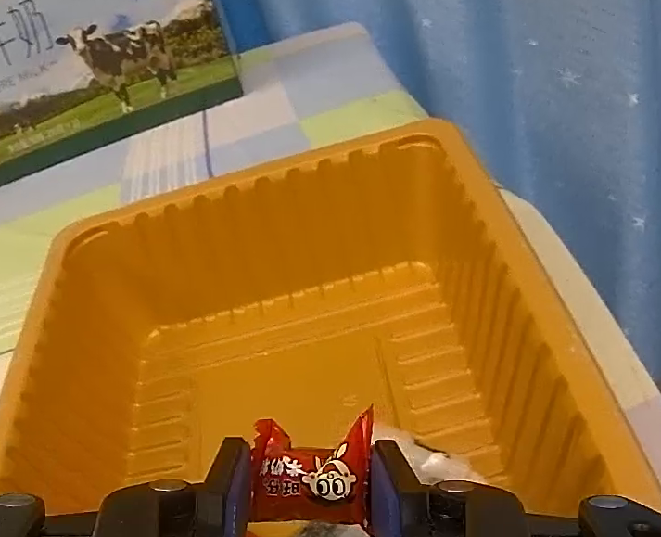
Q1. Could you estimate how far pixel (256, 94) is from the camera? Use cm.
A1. 60.5

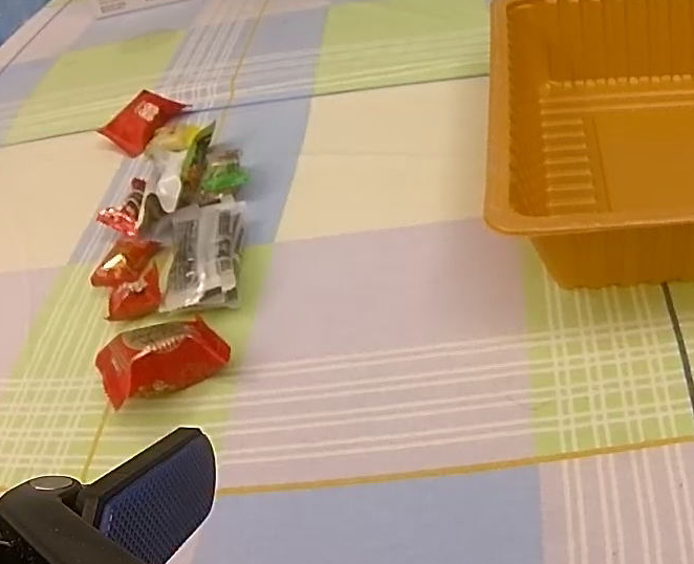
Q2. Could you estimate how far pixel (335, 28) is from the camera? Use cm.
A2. 68.3

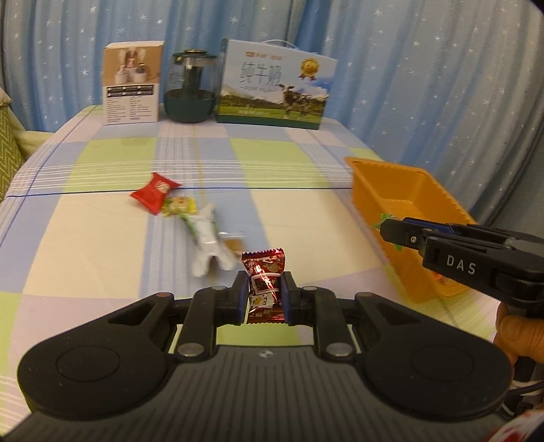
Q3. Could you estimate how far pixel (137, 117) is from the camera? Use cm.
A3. 49.3

